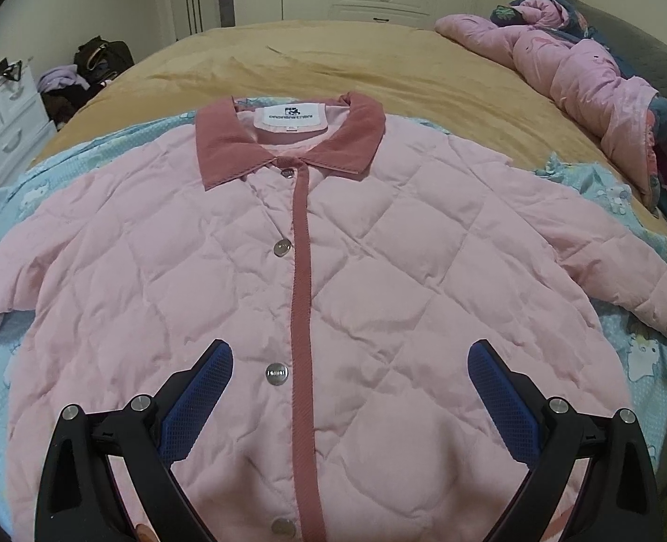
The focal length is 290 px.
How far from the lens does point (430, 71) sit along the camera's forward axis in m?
0.577

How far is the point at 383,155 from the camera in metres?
0.290

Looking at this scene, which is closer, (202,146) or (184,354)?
(184,354)

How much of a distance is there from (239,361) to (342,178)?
0.193m

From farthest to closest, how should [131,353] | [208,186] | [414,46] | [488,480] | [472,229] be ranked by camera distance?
[414,46] > [208,186] > [472,229] > [131,353] > [488,480]

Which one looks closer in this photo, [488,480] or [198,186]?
[488,480]

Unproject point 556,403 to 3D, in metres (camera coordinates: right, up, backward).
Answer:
(0.064, -0.039, -0.059)

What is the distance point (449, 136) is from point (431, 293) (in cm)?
23.6

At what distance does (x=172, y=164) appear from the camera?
27.3cm

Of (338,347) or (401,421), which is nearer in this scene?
(401,421)

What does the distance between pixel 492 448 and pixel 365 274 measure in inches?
6.04

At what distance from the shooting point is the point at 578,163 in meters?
0.390

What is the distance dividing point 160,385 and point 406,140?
0.338 metres

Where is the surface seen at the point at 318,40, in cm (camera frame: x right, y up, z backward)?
(-6.3, 75.5, -72.7)

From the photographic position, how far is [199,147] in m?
0.277

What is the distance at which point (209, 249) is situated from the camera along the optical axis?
0.225 meters

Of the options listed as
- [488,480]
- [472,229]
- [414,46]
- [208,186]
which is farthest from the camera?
[414,46]

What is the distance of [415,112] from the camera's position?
402 millimetres

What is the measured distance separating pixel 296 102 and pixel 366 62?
37.4cm

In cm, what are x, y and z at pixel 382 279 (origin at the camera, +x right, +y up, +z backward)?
(3.6, -0.6, -21.2)

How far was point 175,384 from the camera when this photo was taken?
0.077 m

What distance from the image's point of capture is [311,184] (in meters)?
0.269

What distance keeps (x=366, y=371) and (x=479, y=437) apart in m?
0.085
